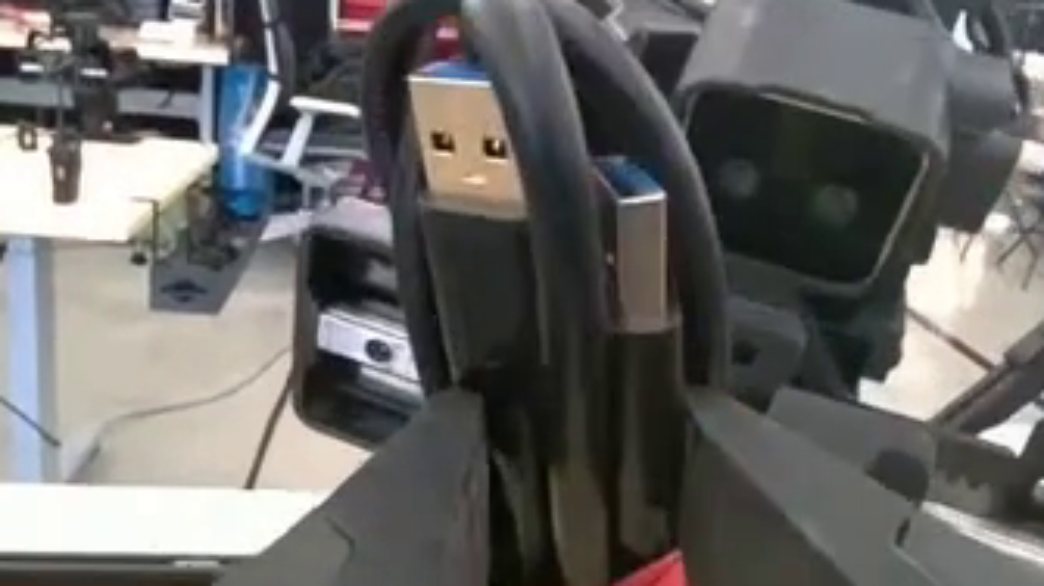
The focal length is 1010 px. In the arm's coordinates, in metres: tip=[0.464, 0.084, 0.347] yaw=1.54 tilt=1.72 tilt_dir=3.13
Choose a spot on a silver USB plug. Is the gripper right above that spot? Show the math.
Silver USB plug: at (462, 151)
Spot straight below the gripper: (587, 438)
Gap right in the picture ~ -0.015 m
Gap up in the picture ~ -0.002 m
Picture right, in the arm's axes = (cos(yaw), sin(yaw)) = (cos(1.54), sin(1.54)) = (0.031, 1.000)
Picture up, in the arm's axes = (-sin(yaw), cos(yaw)) = (-1.000, 0.031)
Move = gap right * picture right + gap up * picture up = -0.015 * (0.031, 1.000) + (-0.002) * (-1.000, 0.031) = (0.002, -0.015) m
New position = tip + move = (0.464, 0.084) + (0.002, -0.015) = (0.466, 0.069) m
Distance to move = sqrt(0.002**2 + (-0.015)**2) = 0.015 m
Lined up (within 0.02 m)? 0.015 < 0.02, so yes
